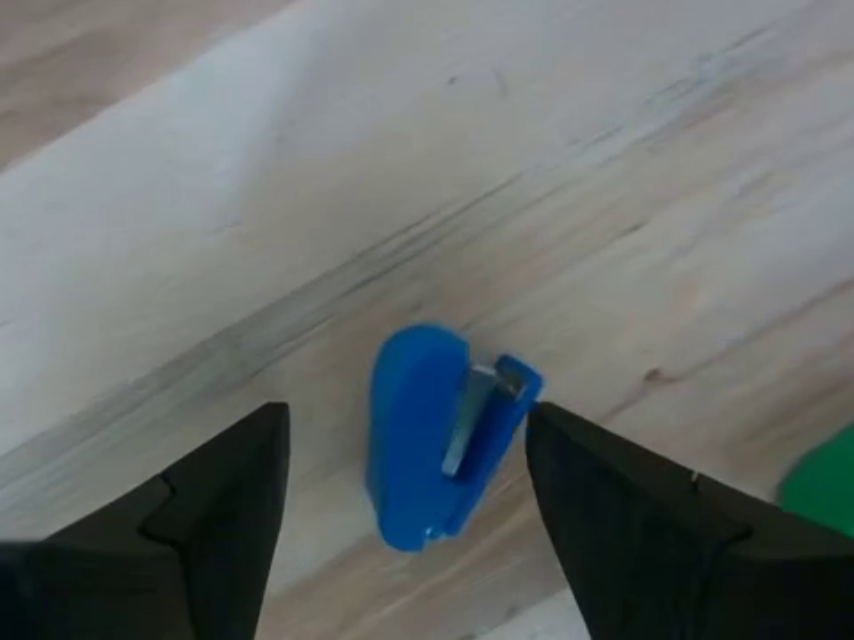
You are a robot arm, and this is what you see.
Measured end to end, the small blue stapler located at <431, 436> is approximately 4 cm.
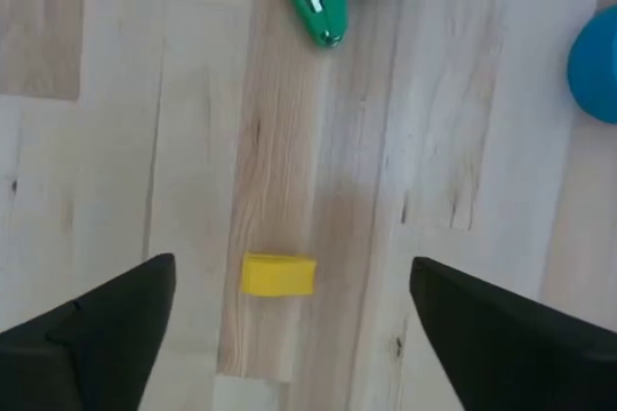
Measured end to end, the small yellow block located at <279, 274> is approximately 4 cm.
